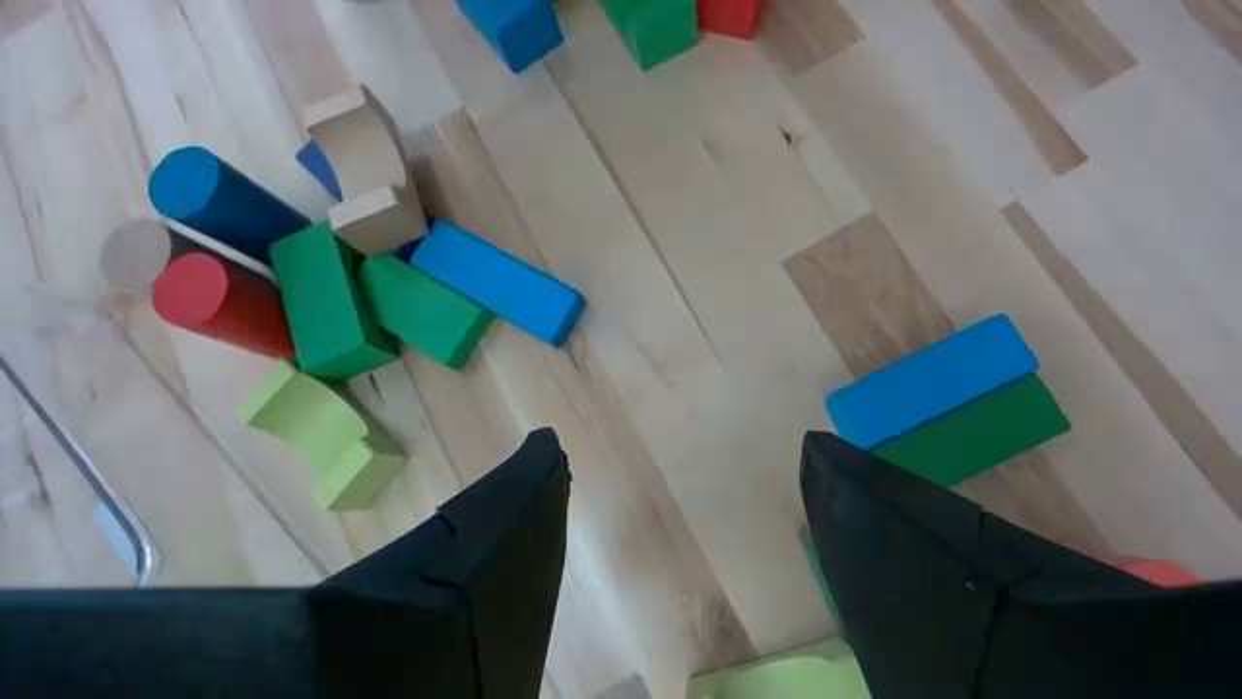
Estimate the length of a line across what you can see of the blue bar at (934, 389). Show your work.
Real size ~ 2.5 cm
Opposite edges: (916, 351), (945, 413)
Size in the image = sqrt((945 - 916)**2 + (413 - 351)**2) = 68 px
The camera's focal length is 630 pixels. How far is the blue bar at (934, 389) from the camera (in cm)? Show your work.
Depth = focal length * real size / size in the image = 630 * 2.5 / 68 = 23.2 cm
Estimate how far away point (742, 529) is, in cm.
24.9
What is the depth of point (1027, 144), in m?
0.267
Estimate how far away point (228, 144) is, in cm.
31.8
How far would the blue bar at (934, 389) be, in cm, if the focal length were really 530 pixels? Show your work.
Depth = focal length * real size / size in the image = 530 * 2.5 / 68 = 19.5 cm
